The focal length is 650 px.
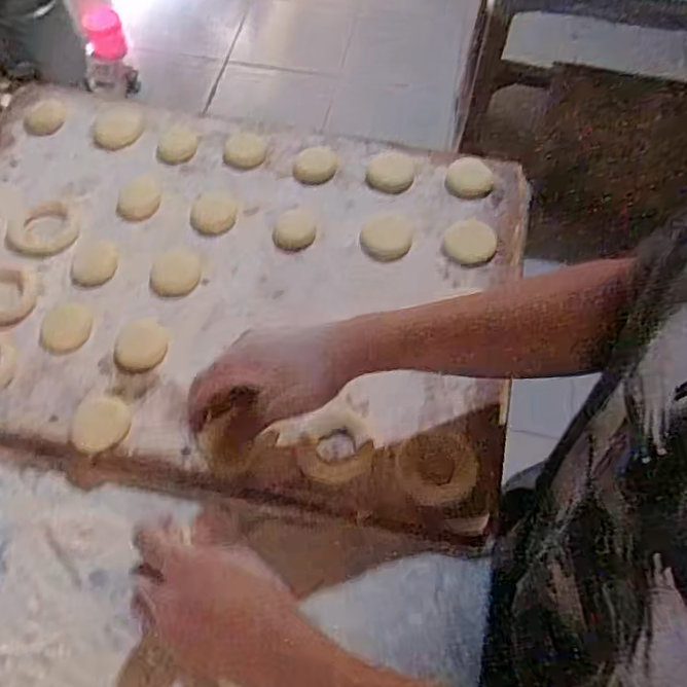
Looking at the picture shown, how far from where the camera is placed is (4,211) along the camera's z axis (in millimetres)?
687

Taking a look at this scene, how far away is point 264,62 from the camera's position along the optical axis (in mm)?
2430

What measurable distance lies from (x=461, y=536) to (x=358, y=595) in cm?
9.6

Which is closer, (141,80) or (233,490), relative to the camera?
(233,490)

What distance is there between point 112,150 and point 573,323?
55.2 cm

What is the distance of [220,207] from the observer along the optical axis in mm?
691

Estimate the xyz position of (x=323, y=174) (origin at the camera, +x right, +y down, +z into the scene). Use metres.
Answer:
(-0.022, -0.188, 0.721)

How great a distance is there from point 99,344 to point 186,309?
86 mm

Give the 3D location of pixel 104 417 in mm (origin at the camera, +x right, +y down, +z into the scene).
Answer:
(-209, 64, 566)

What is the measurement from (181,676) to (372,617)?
0.495 feet

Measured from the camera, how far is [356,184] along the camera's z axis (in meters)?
0.717

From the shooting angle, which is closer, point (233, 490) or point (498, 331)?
point (498, 331)

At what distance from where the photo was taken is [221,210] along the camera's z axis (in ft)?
2.264

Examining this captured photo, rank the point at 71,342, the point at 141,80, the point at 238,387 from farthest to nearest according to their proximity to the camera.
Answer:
1. the point at 141,80
2. the point at 71,342
3. the point at 238,387

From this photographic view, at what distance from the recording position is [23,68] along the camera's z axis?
1.948 metres

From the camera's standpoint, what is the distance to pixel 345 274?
0.645 metres

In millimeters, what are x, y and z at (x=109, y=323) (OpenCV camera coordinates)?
(-223, -19, 618)

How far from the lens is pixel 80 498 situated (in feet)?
1.822

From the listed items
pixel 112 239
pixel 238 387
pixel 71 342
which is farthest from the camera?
pixel 112 239

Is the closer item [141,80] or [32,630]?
[32,630]

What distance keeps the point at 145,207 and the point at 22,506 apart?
32.1 cm

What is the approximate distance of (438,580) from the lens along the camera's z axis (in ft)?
1.730

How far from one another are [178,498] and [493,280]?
1.201ft
